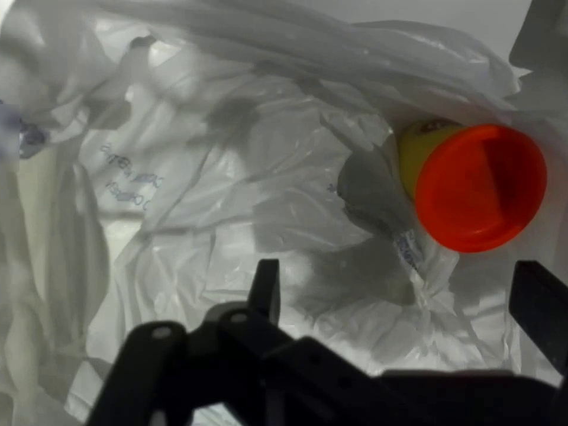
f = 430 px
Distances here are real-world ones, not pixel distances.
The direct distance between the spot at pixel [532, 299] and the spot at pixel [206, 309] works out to 6 inches.
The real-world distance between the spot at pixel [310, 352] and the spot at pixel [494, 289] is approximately 7 inches.
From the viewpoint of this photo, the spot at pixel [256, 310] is 5 inches away.
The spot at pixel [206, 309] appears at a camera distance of 9 inches.
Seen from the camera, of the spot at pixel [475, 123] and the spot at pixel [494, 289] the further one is the spot at pixel [494, 289].
